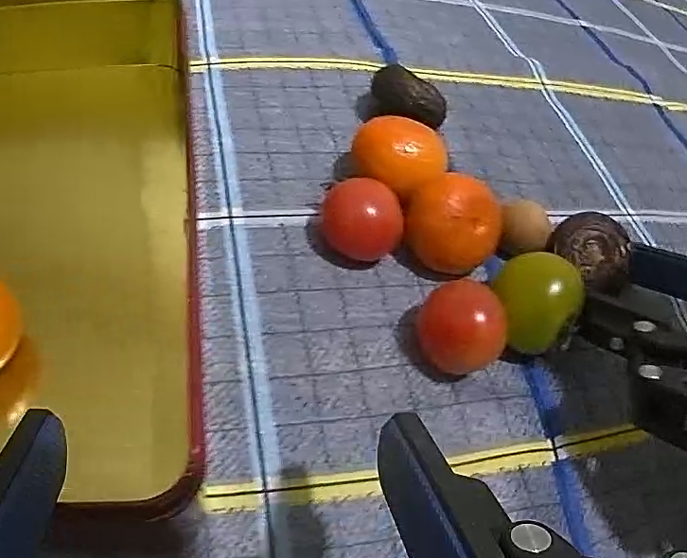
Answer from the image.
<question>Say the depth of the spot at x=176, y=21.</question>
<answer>~23.9cm</answer>
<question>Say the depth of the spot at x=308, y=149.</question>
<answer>~25.9cm</answer>
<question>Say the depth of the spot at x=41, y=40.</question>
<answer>~24.4cm</answer>
